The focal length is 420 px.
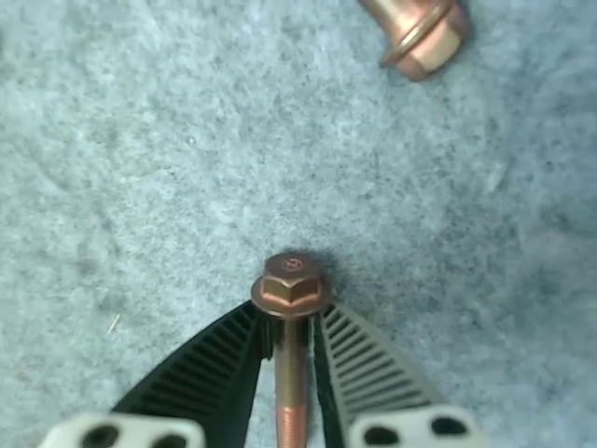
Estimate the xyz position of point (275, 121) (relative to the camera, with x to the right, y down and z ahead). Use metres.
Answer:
(-0.005, -0.023, 0.095)

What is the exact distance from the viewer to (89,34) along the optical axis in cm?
9.0

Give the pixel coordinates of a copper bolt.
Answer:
[290, 363]

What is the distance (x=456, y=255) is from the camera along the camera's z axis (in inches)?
4.22

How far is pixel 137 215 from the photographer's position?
107 millimetres

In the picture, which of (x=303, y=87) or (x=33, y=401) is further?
(x=33, y=401)

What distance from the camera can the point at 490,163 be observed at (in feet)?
0.320

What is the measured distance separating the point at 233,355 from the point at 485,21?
90 mm

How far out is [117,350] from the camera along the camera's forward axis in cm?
12.5

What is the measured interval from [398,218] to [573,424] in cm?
9.1

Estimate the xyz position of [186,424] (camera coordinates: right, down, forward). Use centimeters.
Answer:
(-2.0, 3.5, 7.4)

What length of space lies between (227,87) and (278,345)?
0.222ft

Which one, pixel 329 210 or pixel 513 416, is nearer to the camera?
pixel 329 210

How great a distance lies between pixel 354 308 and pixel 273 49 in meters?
0.069

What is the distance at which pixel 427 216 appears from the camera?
10.3cm

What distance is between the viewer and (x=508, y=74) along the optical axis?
0.090 metres

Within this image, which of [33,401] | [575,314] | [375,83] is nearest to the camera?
[375,83]

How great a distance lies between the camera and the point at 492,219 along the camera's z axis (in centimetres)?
10.3
